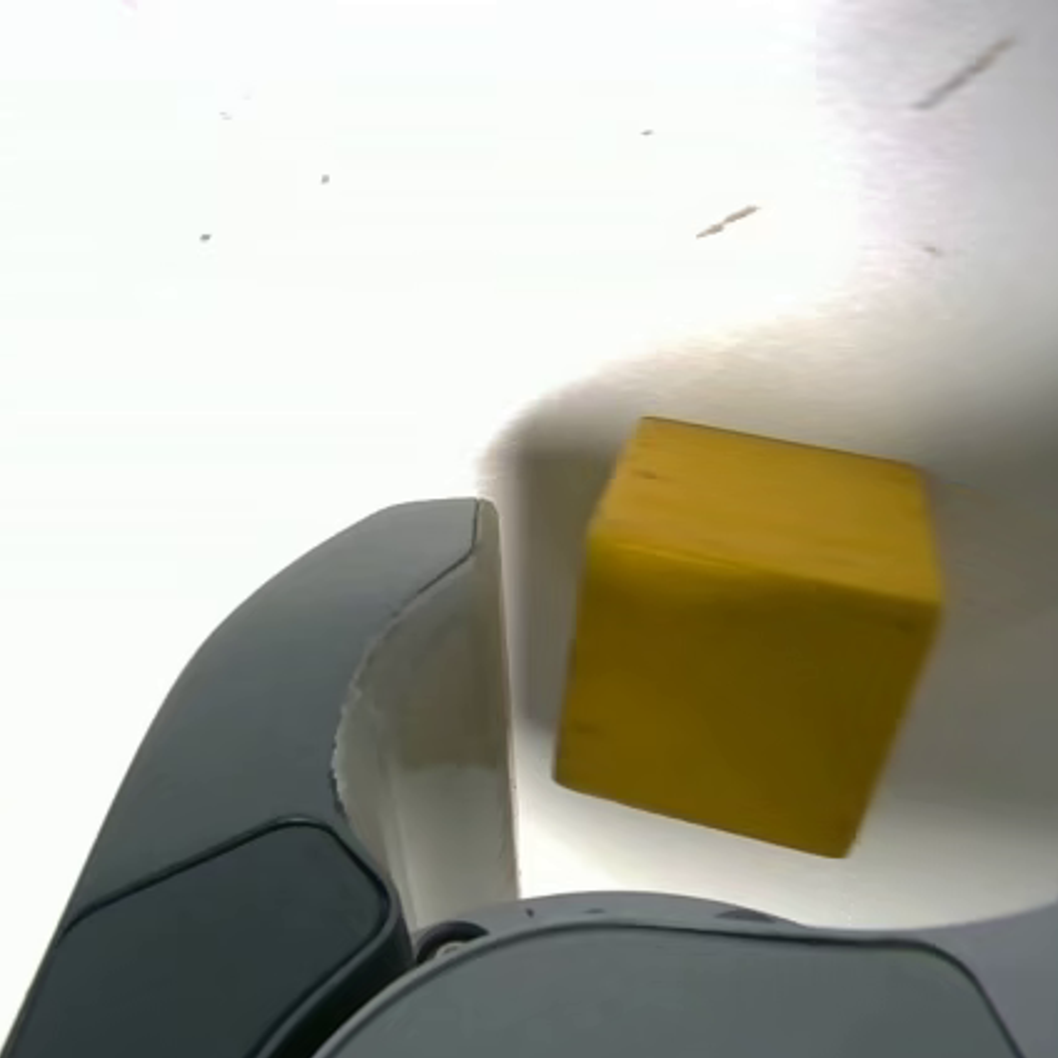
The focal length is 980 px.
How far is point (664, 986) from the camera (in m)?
0.057
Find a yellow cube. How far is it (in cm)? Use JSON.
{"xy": [759, 587], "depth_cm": 10.9}
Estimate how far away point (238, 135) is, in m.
0.138
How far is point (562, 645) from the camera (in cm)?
16.5
